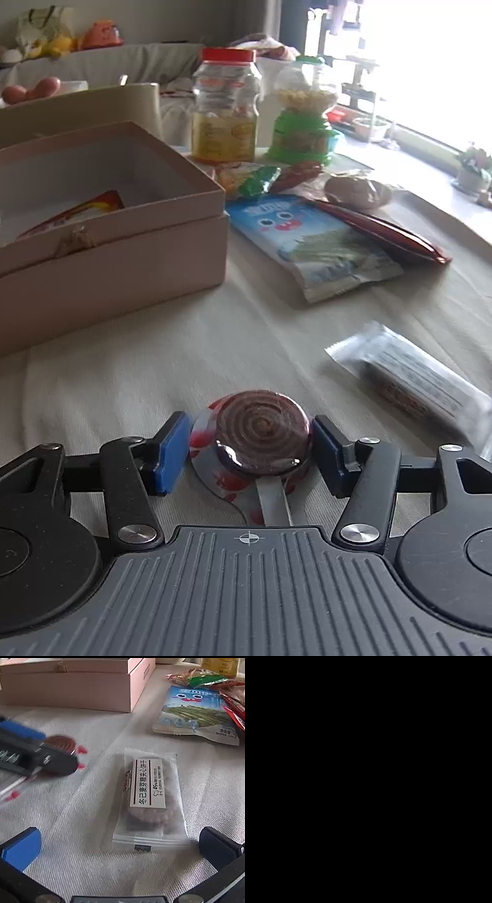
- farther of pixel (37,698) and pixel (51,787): Pixel (37,698).
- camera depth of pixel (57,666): 27.6 centimetres.
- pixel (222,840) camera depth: 10.6 centimetres.
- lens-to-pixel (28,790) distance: 19.2 centimetres.
